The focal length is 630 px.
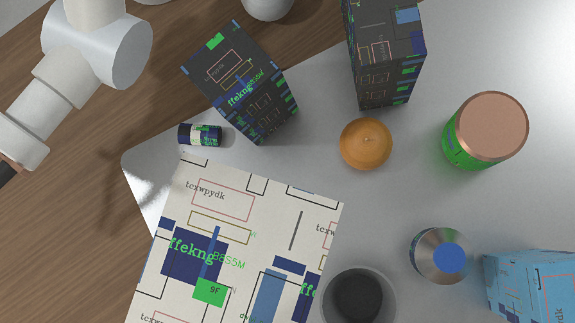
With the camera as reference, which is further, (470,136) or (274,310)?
(274,310)

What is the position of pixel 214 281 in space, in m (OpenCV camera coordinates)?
(-0.089, 0.146, 0.759)

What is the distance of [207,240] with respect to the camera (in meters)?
0.765

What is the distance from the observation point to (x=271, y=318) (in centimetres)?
74.7

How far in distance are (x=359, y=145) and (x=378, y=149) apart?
0.072ft

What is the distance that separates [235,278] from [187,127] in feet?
0.629

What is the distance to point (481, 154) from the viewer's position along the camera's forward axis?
2.077 ft

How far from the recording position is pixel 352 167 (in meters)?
0.756

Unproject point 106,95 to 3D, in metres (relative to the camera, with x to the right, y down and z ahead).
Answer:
(-0.231, -0.085, 0.801)

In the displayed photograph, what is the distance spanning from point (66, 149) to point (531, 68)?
1.916 ft

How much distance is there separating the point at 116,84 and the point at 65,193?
8.33 inches

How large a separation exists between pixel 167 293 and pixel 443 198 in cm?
35.2

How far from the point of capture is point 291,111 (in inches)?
29.59

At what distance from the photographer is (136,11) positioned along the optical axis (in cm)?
80.9

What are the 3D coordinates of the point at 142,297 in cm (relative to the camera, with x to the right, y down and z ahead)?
(-17.7, 16.6, 76.6)

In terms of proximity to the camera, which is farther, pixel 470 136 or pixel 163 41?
pixel 163 41

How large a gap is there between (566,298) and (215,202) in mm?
413

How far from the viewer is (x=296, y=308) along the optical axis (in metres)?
0.745

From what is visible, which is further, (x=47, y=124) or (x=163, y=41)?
(x=163, y=41)

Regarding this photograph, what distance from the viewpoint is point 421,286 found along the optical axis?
0.732m

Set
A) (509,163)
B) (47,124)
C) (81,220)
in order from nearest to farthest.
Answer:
(47,124) < (509,163) < (81,220)

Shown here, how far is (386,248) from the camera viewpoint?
0.741m

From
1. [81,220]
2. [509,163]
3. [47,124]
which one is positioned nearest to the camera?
[47,124]
